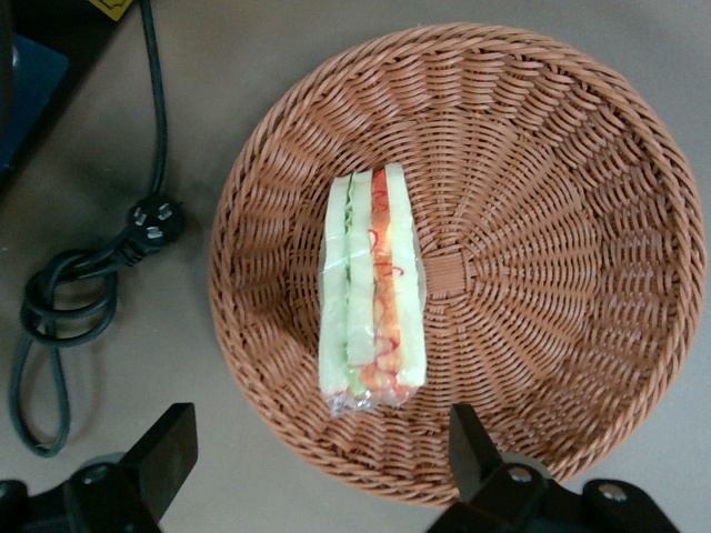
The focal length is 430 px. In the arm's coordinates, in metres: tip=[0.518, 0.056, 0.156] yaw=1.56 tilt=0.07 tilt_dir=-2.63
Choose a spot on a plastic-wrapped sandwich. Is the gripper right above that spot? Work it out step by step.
Plastic-wrapped sandwich: pixel (371, 344)
Where the gripper would land: (332, 383)
Offset right in the image ≈ 0.018 m
Offset up in the image ≈ 0.015 m
Image right, in the arm's axes = (cos(yaw), sin(yaw)) = (cos(1.56), sin(1.56)) = (0.011, 1.000)
Image up, in the arm's axes = (-sin(yaw), cos(yaw)) = (-1.000, 0.011)
Move = offset right × image right + offset up × image up = 0.018 × (0.011, 1.000) + 0.015 × (-1.000, 0.011) = (-0.015, 0.018) m
New position = tip + move = (0.518, 0.056) + (-0.015, 0.018) = (0.503, 0.074) m
Distance to move = √((-0.015)² + 0.018²) = 0.023 m
Lined up (within 0.02 m)? 0.023 ≥ 0.02, so no
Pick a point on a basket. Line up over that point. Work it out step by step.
Basket: pixel (557, 208)
Where the gripper would land: (332, 383)
Offset right in the image ≈ 0.142 m
Offset up in the image ≈ 0.081 m
Image right, in the arm's axes = (cos(yaw), sin(yaw)) = (cos(1.56), sin(1.56)) = (0.011, 1.000)
Image up, in the arm's axes = (-sin(yaw), cos(yaw)) = (-1.000, 0.011)
Move = offset right × image right + offset up × image up = 0.142 × (0.011, 1.000) + 0.081 × (-1.000, 0.011) = (-0.079, 0.143) m
New position = tip + move = (0.518, 0.056) + (-0.079, 0.143) = (0.439, 0.199) m
Distance to move = √((-0.079)² + 0.143²) = 0.163 m
Already lined up (within 0.02 m)? 0.163 ≥ 0.02, so no
